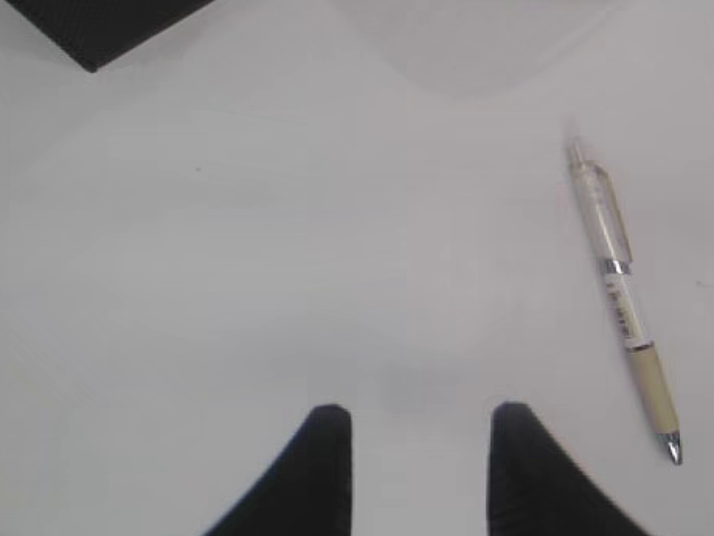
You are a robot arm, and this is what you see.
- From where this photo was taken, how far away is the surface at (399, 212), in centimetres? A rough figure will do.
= 32
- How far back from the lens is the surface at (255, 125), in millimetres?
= 321
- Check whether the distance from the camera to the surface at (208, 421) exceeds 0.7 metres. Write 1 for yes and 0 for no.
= 0
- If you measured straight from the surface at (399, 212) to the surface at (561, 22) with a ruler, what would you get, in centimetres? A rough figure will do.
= 11
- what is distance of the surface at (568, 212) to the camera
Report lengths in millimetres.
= 328
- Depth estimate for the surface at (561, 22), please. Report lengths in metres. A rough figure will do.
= 0.33
